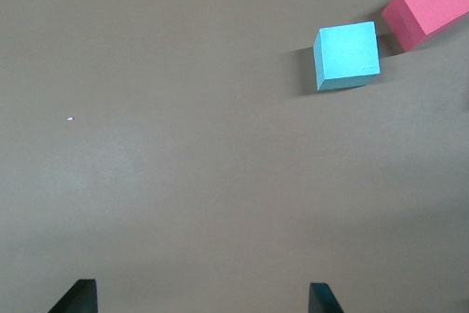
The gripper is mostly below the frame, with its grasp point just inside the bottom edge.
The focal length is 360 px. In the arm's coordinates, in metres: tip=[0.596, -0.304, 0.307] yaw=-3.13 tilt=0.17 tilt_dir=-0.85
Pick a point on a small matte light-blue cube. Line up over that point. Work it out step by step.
Small matte light-blue cube: at (346, 48)
Spot straight below the gripper: (245, 220)
Error right in the image: about 0.122 m
Error up in the image: about 0.197 m
Image right, in the arm's axes = (cos(yaw), sin(yaw)) = (cos(-3.13), sin(-3.13)) = (-1.000, -0.012)
Image up, in the arm's axes = (-sin(yaw), cos(yaw)) = (0.012, -1.000)
Move = error right * image right + error up * image up = 0.122 * (-1.000, -0.012) + 0.197 * (0.012, -1.000) = (-0.120, -0.198) m
New position = tip + move = (0.596, -0.304) + (-0.120, -0.198) = (0.476, -0.502) m
Distance to move = sqrt((-0.120)^2 + (-0.198)^2) = 0.232 m
Lined up to begin with (within 0.02 m)? 0.232 >= 0.02, so no
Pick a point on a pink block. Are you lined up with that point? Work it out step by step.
Pink block: at (424, 8)
Spot straight below the gripper: (245, 220)
Error right in the image: about 0.208 m
Error up in the image: about 0.237 m
Image right, in the arm's axes = (cos(yaw), sin(yaw)) = (cos(-3.13), sin(-3.13)) = (-1.000, -0.012)
Image up, in the arm's axes = (-sin(yaw), cos(yaw)) = (0.012, -1.000)
Move = error right * image right + error up * image up = 0.208 * (-1.000, -0.012) + 0.237 * (0.012, -1.000) = (-0.205, -0.239) m
New position = tip + move = (0.596, -0.304) + (-0.205, -0.239) = (0.391, -0.543) m
Distance to move = sqrt((-0.205)^2 + (-0.239)^2) = 0.315 m
Lined up (within 0.02 m)? 0.315 >= 0.02, so no
